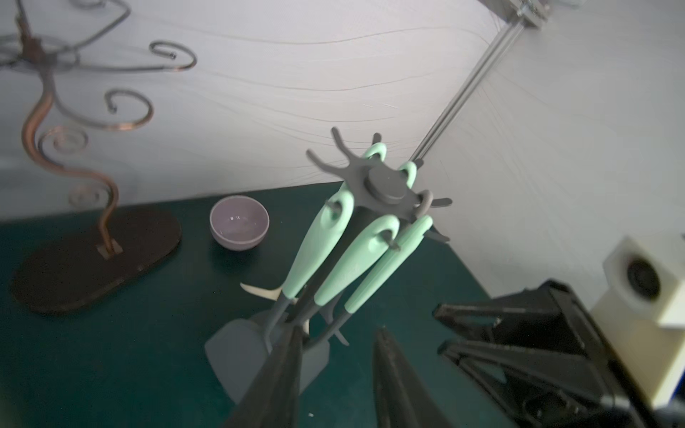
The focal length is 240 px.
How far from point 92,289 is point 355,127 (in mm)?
605

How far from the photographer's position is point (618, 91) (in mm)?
521

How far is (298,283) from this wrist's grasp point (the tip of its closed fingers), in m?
0.096

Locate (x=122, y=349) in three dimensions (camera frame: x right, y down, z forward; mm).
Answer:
(-316, 196, 350)

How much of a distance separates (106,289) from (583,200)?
0.989 meters

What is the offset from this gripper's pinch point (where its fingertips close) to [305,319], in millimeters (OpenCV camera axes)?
(-30, 48, 129)

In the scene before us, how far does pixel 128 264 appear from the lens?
15.86 inches

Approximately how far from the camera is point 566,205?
2.000 ft

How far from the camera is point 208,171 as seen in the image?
20.49 inches

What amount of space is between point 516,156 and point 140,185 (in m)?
0.916

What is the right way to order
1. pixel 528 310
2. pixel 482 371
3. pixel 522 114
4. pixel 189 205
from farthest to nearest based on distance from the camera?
1. pixel 522 114
2. pixel 189 205
3. pixel 528 310
4. pixel 482 371

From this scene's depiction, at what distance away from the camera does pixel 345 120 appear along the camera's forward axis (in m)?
0.620

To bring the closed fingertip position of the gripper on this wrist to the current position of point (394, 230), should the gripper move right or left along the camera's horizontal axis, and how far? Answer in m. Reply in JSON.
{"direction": "right", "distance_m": 0.031}

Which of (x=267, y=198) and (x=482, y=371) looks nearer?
(x=482, y=371)

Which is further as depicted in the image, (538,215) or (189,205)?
(538,215)

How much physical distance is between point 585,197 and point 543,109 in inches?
9.07

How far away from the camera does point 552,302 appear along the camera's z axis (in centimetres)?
17.9

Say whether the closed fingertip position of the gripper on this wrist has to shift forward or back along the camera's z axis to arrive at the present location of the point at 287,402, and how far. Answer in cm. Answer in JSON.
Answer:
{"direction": "back", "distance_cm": 2.3}

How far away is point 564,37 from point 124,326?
3.462 feet

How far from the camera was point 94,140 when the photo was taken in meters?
0.360

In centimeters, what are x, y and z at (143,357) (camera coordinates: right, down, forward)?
(-28.7, 20.9, 35.3)

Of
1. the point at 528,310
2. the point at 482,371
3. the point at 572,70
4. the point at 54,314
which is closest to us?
the point at 482,371

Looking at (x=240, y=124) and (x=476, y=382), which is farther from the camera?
(x=240, y=124)

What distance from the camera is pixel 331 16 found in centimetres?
42.2

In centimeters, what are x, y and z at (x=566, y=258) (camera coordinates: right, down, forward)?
(59.1, 12.5, 61.9)

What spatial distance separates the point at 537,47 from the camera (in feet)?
2.024

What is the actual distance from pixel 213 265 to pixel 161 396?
0.649ft
